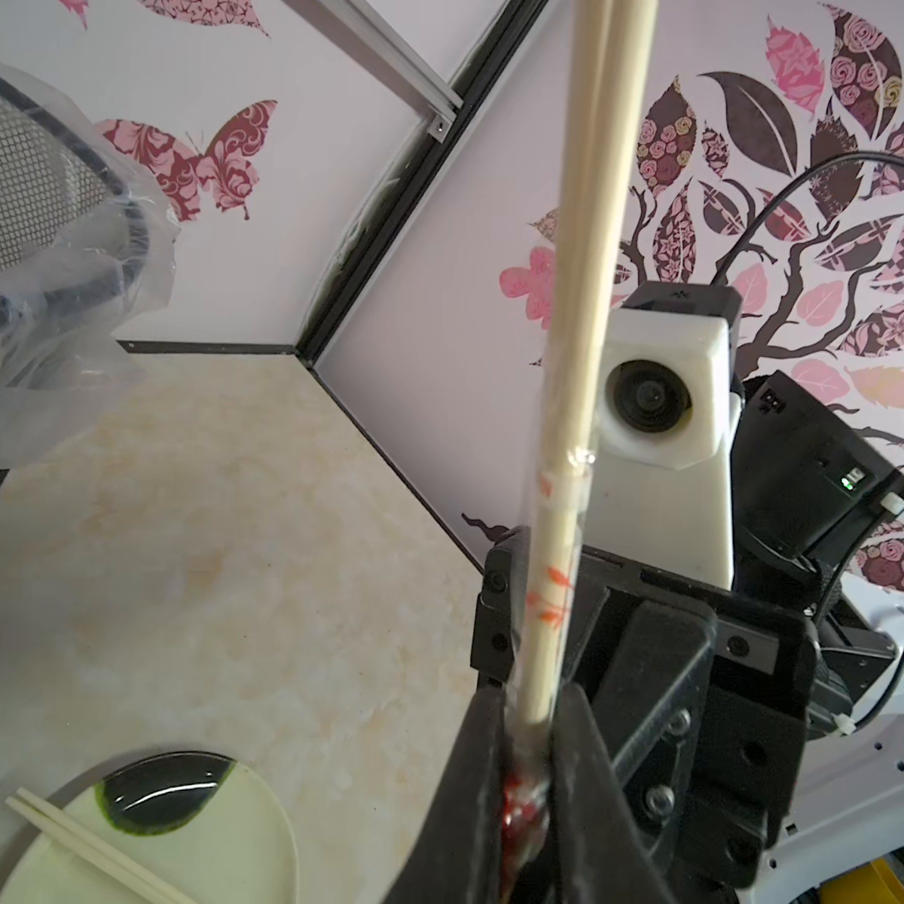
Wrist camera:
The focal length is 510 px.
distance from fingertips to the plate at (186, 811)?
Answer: Roughly 36.4 cm.
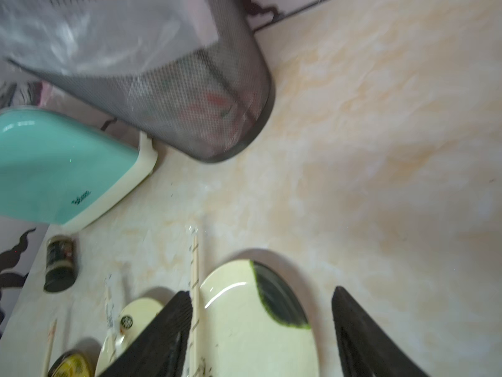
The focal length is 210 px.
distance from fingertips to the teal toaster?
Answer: Roughly 39.4 cm.
